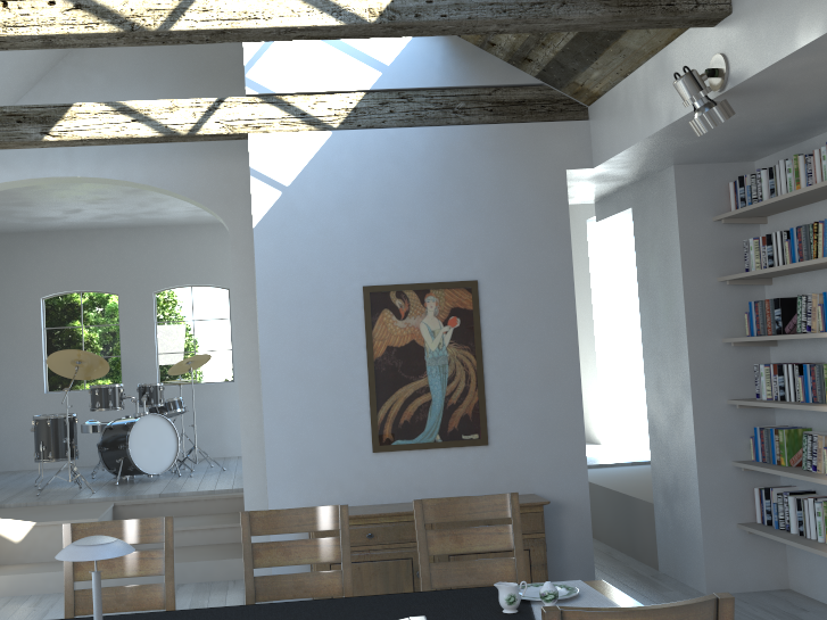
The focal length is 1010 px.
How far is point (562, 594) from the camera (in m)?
3.591
